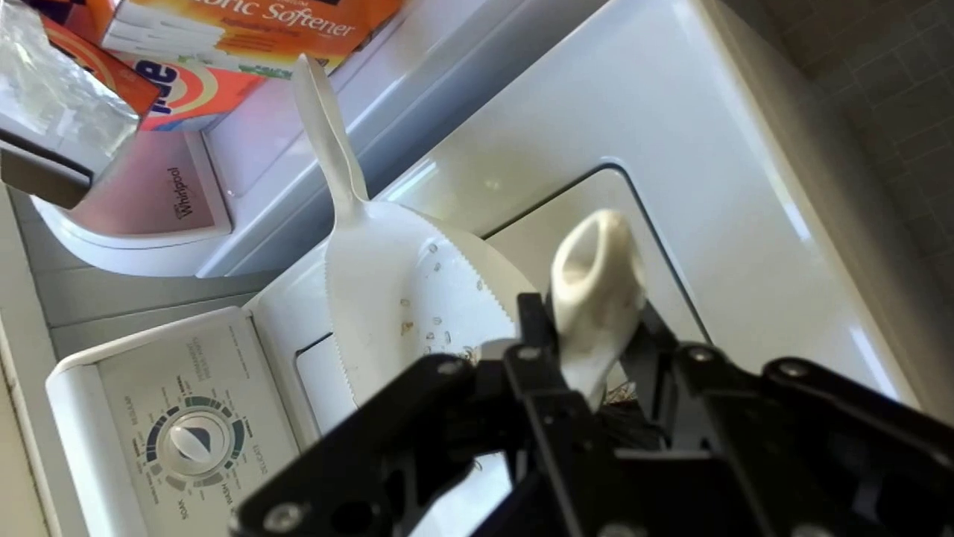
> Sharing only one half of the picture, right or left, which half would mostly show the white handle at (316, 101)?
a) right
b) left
b
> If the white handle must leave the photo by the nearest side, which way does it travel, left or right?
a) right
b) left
b
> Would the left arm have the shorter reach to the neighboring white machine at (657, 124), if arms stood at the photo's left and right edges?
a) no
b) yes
a
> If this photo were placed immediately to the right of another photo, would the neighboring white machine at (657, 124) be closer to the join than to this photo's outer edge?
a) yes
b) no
b
